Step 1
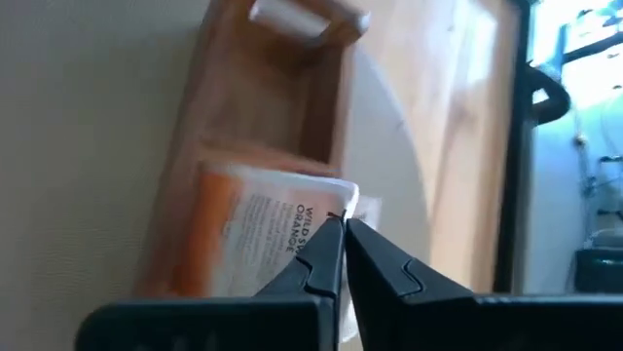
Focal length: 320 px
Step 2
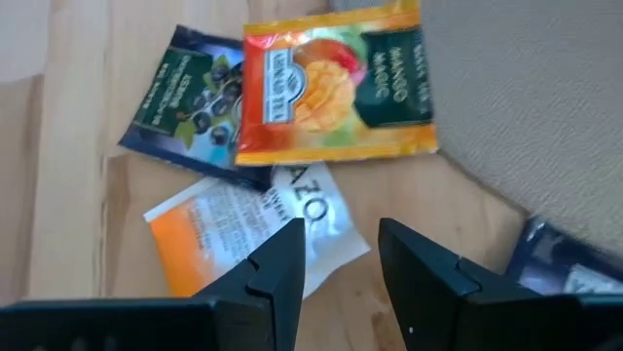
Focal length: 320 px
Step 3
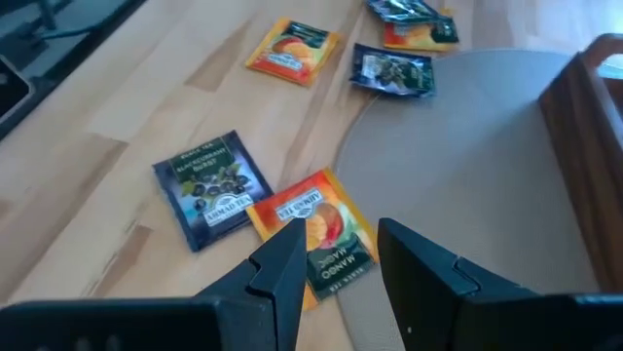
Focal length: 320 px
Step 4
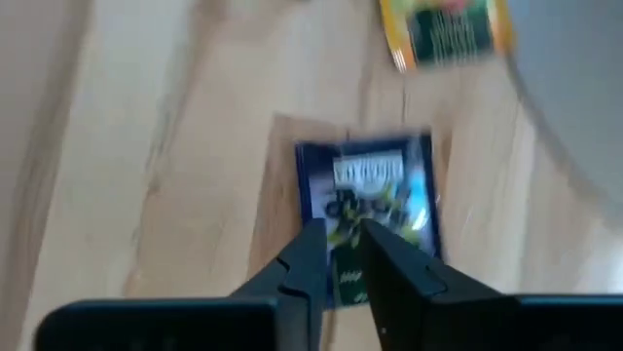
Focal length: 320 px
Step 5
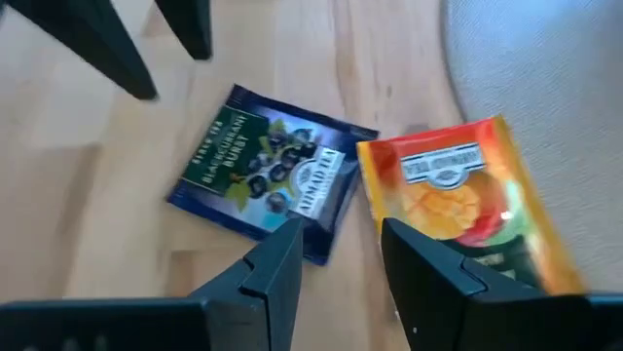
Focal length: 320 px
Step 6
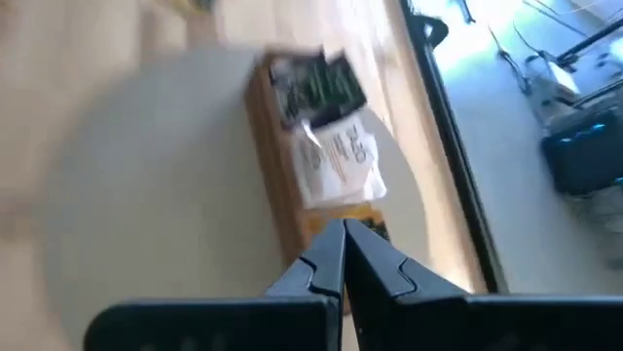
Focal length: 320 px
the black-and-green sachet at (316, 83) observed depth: 29.3 centimeters.
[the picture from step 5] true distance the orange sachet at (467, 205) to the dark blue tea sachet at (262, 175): 8.7 centimeters.
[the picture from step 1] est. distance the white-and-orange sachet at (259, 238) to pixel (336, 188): 3.4 centimeters.
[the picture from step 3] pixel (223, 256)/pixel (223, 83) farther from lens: Pixel (223, 83).
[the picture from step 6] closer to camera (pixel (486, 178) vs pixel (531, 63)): Pixel (486, 178).
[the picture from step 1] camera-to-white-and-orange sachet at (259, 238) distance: 11.5 centimeters.
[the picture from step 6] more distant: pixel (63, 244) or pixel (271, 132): Pixel (271, 132).
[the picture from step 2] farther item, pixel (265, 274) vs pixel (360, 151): Pixel (360, 151).
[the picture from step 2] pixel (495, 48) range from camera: 12.0 centimeters.
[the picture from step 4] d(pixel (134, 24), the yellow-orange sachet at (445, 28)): 14.3 centimeters.
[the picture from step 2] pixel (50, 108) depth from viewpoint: 16.7 centimeters.
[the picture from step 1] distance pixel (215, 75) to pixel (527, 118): 35.2 centimeters.
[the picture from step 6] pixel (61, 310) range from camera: 20.5 centimeters.
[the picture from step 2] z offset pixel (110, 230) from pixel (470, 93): 2.6 centimeters.
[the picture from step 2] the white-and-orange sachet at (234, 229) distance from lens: 12.9 centimeters.
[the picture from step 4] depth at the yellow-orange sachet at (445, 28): 15.2 centimeters.
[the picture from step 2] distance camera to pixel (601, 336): 3.6 centimeters.
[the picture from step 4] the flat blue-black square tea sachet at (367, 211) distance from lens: 14.4 centimeters.
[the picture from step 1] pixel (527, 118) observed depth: 35.1 centimeters.
